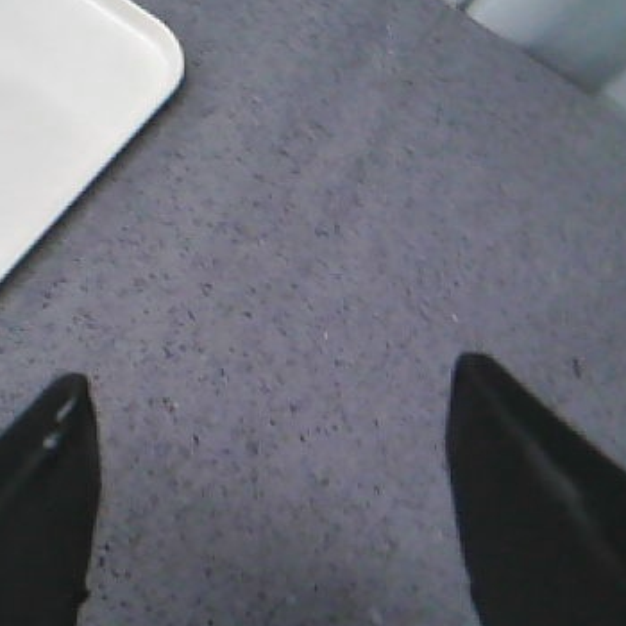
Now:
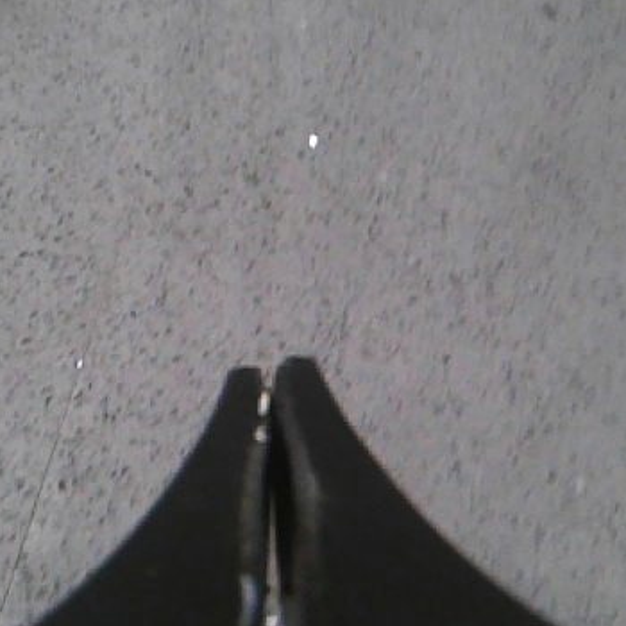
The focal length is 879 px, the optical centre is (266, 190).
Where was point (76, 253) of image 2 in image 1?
hidden
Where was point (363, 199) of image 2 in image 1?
[334, 509]
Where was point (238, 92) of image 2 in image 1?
[278, 354]
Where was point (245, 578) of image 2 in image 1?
on the gripper
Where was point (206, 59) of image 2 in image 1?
[265, 310]
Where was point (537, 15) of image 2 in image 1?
[565, 366]
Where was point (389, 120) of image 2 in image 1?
[389, 434]
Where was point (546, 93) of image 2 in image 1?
hidden
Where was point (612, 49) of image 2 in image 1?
[614, 433]
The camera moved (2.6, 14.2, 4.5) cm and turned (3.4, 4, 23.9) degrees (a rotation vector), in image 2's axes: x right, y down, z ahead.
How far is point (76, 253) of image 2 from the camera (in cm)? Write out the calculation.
In image 1: hidden, so can't triangulate
Depth by eye ≈ 31.1 cm
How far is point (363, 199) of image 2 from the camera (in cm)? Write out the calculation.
In image 1: (334, 509)
Lens distortion: small
With the camera's turn undone = (334, 509) rotated by (-3.4, -4, -23.9) degrees = (411, 521)
Disparity in y = 521 - 199 = 322 px
Pixels from centre = 521 - 190 = 331 px
Depth = (focal length * move down - pixels from centre * move ahead) / disparity = (879 * 14.2 - 331 * 4.5) / 322 = (12481.8 - 1489.5) / 322 = 10992.3 / 322 = 34.1 cm
